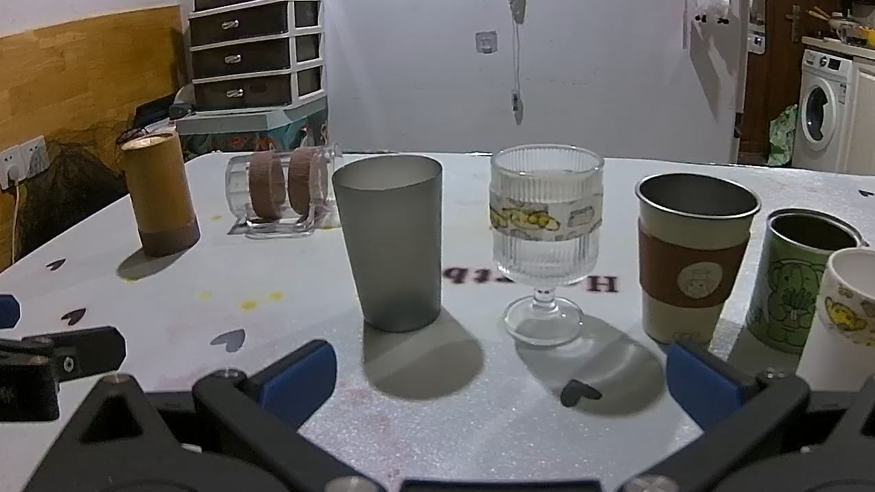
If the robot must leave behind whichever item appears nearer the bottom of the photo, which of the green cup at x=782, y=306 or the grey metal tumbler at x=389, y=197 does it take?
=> the grey metal tumbler
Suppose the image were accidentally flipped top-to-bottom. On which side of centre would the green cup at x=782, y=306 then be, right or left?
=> right
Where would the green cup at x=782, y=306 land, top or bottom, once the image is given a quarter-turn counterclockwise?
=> top
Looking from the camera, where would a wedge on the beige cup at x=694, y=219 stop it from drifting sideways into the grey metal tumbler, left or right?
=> left
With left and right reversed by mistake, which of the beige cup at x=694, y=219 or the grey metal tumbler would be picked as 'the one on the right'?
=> the grey metal tumbler
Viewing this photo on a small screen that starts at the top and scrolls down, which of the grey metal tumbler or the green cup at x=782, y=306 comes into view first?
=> the grey metal tumbler
